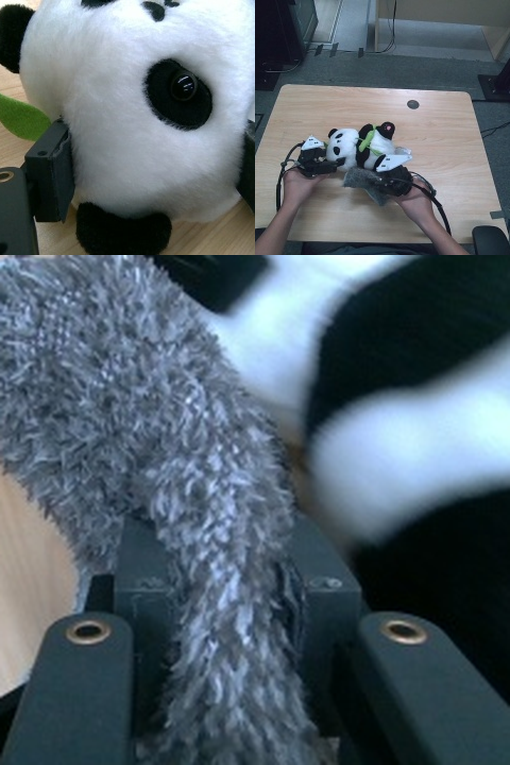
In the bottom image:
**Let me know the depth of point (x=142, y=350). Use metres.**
approx. 0.099 m

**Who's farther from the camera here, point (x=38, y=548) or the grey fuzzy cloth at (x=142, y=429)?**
point (x=38, y=548)

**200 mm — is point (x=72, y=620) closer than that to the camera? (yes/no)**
yes

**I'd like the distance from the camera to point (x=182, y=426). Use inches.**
approx. 3.7 in

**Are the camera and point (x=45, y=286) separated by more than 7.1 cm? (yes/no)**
yes

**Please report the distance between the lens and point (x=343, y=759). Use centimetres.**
approx. 7.7 cm

